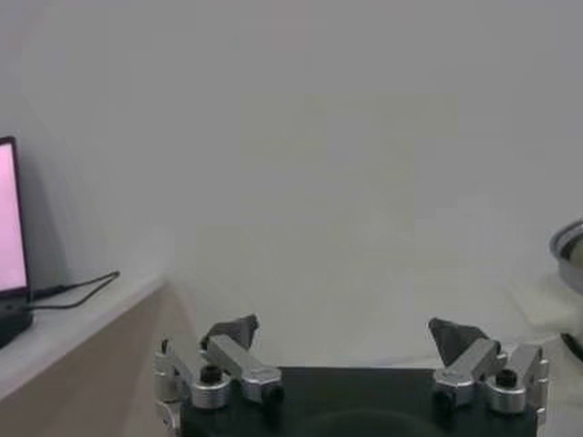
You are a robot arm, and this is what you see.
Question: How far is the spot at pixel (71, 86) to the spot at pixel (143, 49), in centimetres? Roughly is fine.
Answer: 13 centimetres.

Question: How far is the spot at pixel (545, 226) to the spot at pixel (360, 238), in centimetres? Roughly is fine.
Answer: 26 centimetres.

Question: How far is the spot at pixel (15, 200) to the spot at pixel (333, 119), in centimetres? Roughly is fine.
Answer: 48 centimetres.

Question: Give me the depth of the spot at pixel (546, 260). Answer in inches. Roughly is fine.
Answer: 24 inches.

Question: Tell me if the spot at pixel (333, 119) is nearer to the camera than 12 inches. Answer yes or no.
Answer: No.

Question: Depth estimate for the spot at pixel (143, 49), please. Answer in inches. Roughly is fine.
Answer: 26 inches.

